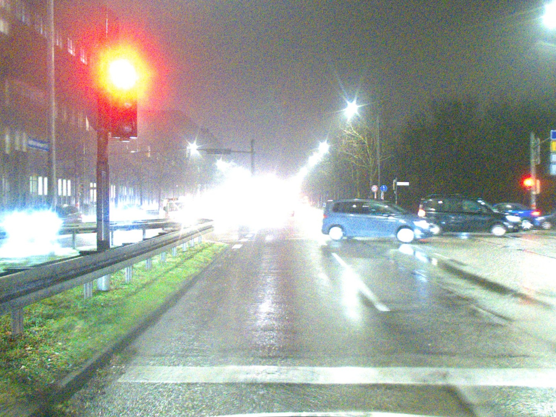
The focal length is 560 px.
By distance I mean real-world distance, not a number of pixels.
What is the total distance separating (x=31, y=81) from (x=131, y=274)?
166ft

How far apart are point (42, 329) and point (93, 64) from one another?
14.1 feet

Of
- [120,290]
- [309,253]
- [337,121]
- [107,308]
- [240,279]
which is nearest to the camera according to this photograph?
[107,308]

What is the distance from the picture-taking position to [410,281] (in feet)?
36.8

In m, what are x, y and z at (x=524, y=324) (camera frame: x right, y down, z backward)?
(3.30, 1.48, -7.39)

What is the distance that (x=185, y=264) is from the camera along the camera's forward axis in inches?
477

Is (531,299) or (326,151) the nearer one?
(531,299)

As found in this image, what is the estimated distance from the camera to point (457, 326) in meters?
7.15

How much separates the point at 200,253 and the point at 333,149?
5398 cm

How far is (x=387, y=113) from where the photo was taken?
55.9m

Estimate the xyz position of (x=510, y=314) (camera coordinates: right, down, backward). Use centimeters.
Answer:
(335, 145, -795)

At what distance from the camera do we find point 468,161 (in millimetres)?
62954

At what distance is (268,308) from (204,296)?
4.87 feet

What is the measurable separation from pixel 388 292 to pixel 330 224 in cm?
1242

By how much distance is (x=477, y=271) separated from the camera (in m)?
13.0

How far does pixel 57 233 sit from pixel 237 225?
28870 millimetres

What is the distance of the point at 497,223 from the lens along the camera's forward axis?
78.0 ft

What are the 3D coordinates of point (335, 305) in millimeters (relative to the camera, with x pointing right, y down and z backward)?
(895, 1434, -8680)

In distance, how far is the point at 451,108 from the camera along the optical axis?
6908 centimetres

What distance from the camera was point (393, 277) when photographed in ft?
38.7

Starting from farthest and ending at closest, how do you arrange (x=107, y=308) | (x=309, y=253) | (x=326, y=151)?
1. (x=326, y=151)
2. (x=309, y=253)
3. (x=107, y=308)

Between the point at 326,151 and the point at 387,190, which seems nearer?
the point at 387,190

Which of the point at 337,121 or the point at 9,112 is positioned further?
the point at 337,121
